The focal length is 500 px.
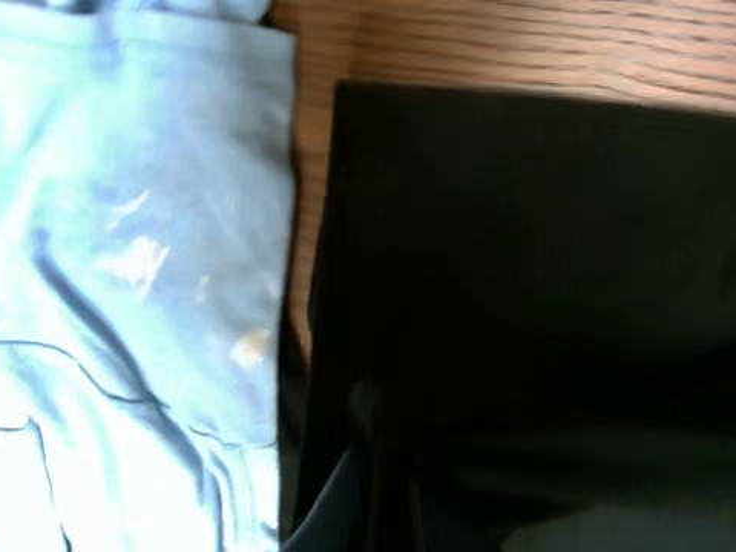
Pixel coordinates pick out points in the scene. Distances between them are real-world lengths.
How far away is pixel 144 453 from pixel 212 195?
13.7 cm

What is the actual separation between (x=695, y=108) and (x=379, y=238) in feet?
0.40

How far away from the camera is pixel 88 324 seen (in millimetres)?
212

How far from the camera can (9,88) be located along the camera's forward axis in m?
0.17

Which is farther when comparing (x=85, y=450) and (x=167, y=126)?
(x=85, y=450)

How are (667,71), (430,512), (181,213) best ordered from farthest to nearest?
1. (181,213)
2. (667,71)
3. (430,512)

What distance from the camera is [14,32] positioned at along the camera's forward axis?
0.17 meters

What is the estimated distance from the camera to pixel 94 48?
0.543ft

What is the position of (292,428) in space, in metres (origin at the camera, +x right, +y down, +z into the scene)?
(-0.036, 0.072, 0.239)

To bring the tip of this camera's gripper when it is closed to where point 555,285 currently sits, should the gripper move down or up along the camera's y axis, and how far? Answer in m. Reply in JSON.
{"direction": "up", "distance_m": 0.030}

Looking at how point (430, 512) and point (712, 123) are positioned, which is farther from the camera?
point (712, 123)

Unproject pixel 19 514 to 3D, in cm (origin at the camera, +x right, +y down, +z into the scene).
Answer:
(-20.0, 13.7, 29.8)

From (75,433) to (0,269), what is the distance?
0.299ft

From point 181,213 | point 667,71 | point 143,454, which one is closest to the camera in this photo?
point 667,71

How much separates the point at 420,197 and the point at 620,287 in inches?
3.30

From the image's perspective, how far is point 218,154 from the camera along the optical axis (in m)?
0.18

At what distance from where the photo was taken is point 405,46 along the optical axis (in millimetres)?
175

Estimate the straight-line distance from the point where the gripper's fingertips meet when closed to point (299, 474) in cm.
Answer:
17.4

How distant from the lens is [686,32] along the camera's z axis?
0.502ft

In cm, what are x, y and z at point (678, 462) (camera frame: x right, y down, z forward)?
(13.2, 7.9, 20.1)

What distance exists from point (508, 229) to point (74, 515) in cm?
28.3

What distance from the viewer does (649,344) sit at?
0.19 metres

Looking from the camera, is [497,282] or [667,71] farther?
[497,282]

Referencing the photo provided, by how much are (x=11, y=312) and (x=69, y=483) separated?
114mm

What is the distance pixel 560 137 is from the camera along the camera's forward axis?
173mm

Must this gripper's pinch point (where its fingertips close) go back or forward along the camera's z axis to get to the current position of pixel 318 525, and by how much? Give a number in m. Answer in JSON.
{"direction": "back", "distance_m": 0.035}

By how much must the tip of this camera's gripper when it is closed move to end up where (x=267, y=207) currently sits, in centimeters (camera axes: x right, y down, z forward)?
(-4.3, -6.0, 9.5)
